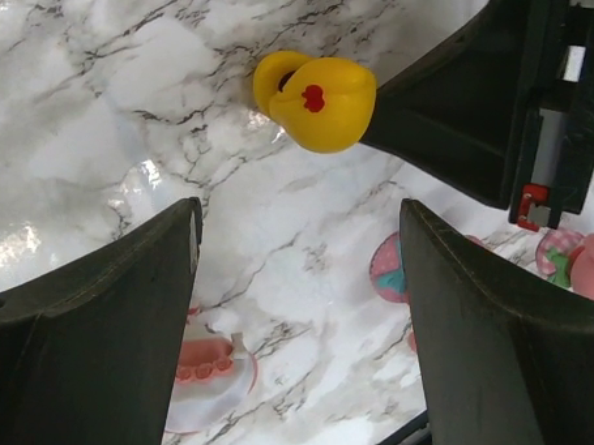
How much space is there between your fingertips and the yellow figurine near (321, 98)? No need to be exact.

Approx. 4 centimeters.

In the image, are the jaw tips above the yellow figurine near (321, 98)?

No.

